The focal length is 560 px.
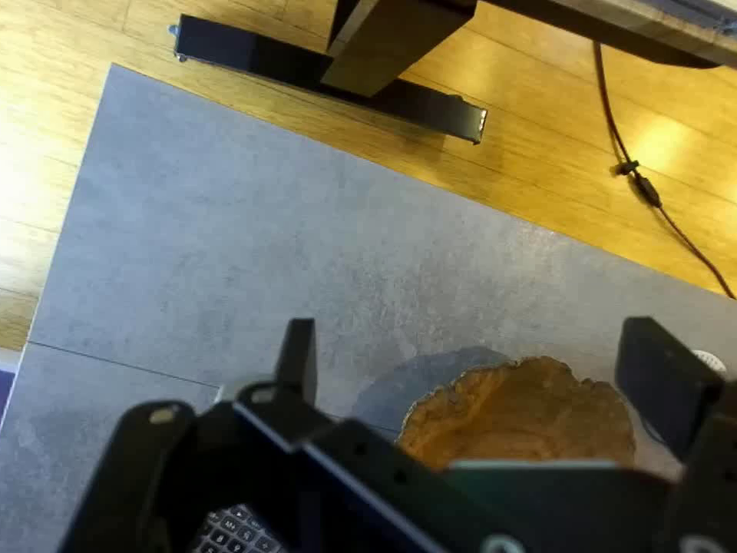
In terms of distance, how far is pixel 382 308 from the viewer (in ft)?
1.668

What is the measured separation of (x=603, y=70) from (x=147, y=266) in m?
1.386

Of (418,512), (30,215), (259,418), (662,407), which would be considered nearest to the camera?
(418,512)

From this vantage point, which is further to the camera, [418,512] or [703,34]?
[703,34]

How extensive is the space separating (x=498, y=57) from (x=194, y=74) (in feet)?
2.375

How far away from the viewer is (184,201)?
0.457 meters

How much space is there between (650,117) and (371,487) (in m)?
1.684

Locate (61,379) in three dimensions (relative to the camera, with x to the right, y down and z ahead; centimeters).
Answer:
(-24.7, 8.3, 44.9)

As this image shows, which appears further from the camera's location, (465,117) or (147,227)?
(465,117)

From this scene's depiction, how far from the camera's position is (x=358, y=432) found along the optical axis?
96 millimetres

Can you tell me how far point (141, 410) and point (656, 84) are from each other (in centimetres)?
170.6

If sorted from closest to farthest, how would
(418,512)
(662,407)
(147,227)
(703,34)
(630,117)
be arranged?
1. (418,512)
2. (662,407)
3. (147,227)
4. (703,34)
5. (630,117)

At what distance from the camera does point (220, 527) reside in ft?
1.557

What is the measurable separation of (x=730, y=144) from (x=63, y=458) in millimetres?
1771

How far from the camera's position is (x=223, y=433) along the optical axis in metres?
0.112

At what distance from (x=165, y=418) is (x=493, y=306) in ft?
1.499

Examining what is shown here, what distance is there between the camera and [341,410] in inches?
20.02

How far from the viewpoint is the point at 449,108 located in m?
1.279

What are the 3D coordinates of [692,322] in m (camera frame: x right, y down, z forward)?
(0.337, 0.048, 0.591)

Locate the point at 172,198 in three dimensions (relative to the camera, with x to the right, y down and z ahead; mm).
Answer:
(-159, -63, 454)

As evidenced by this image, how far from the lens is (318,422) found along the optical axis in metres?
0.103

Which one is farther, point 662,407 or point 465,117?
point 465,117

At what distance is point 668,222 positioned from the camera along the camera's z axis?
156.7cm
